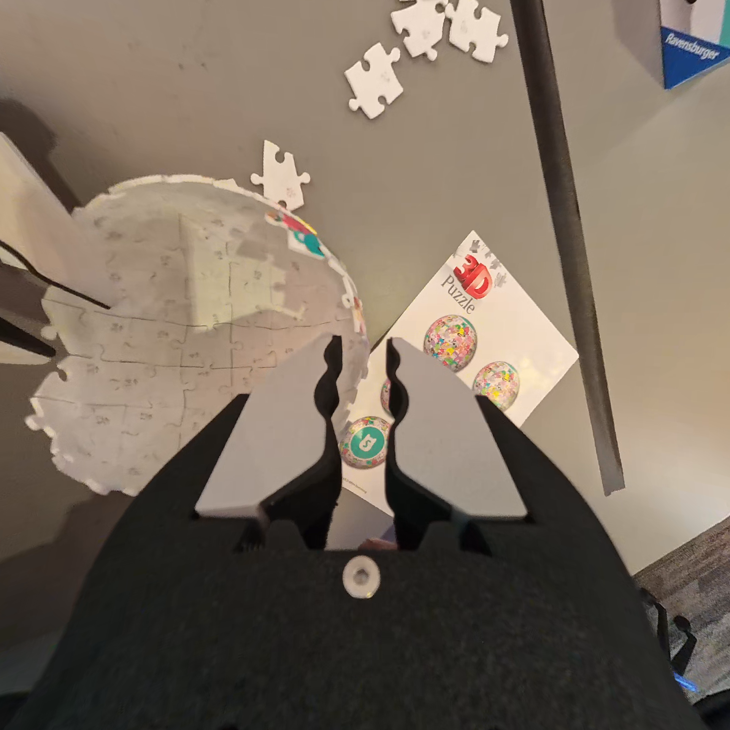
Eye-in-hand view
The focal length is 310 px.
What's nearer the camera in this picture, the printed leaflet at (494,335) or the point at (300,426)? point at (300,426)
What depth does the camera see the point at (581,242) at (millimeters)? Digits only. 240
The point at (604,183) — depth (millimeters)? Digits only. 232
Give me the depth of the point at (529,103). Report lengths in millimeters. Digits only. 206
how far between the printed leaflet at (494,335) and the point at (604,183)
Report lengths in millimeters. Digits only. 140
